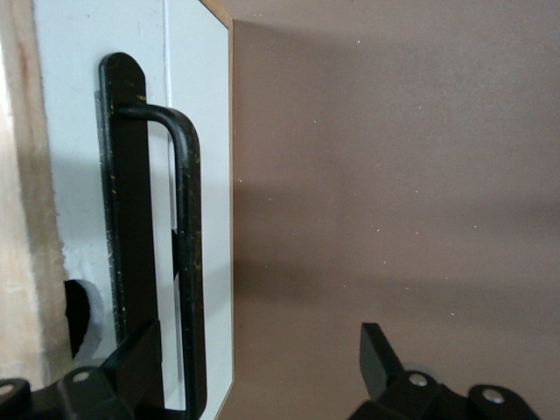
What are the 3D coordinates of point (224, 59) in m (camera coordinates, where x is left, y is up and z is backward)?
(0.047, 0.124, -0.270)

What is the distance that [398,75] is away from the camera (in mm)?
268

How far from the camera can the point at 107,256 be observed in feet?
0.473

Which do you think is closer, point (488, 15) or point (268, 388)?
point (488, 15)

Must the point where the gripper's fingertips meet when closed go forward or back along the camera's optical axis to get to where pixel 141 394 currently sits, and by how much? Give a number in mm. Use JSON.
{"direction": "back", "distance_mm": 34}

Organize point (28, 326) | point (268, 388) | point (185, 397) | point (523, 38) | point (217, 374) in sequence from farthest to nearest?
point (268, 388) > point (217, 374) > point (523, 38) > point (185, 397) > point (28, 326)

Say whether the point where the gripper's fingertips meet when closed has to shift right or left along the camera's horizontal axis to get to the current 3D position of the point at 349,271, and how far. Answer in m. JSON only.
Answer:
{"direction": "right", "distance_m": 0.071}

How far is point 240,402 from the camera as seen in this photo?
0.356 metres

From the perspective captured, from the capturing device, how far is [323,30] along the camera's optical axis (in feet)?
0.890

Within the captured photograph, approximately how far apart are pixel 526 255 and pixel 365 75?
0.647ft

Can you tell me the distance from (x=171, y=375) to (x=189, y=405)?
1.31 inches

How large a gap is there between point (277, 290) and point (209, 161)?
14.1cm

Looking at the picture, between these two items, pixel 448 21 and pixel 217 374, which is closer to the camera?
pixel 448 21

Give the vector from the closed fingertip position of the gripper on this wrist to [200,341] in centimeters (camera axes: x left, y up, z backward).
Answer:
(3.0, 0.0, -0.1)

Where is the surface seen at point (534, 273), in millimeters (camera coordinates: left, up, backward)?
(-208, -49, -278)

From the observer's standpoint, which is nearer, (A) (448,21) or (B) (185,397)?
(B) (185,397)

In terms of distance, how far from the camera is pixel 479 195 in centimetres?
27.4

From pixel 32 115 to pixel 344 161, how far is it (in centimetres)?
22.6

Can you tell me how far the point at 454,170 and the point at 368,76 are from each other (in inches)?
4.05

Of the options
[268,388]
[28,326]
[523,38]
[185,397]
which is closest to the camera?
[28,326]

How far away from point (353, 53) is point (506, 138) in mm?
137

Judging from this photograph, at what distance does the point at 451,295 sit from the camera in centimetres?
29.4

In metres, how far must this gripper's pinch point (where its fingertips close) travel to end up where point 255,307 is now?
0.170

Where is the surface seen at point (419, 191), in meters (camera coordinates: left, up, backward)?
(-0.114, 0.019, -0.282)

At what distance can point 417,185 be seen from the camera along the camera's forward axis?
0.923 feet

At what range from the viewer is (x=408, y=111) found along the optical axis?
0.272 metres

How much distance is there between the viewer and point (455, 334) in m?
0.300
